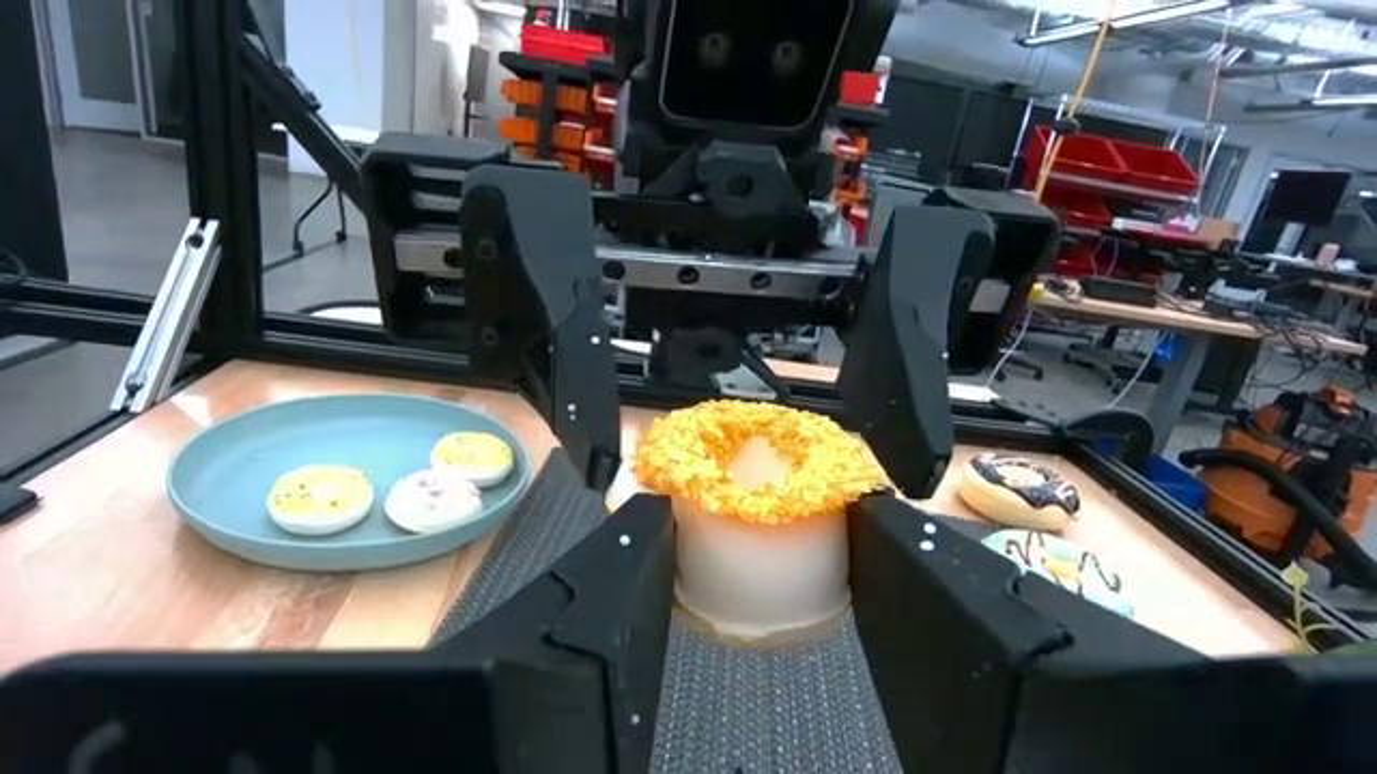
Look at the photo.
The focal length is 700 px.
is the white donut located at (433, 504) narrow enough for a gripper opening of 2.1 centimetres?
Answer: nope
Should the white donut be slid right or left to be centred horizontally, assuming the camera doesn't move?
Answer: right
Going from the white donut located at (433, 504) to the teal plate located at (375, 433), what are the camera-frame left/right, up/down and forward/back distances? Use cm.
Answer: left: 7.2 centimetres / up: 3.1 centimetres / forward: 9.2 centimetres
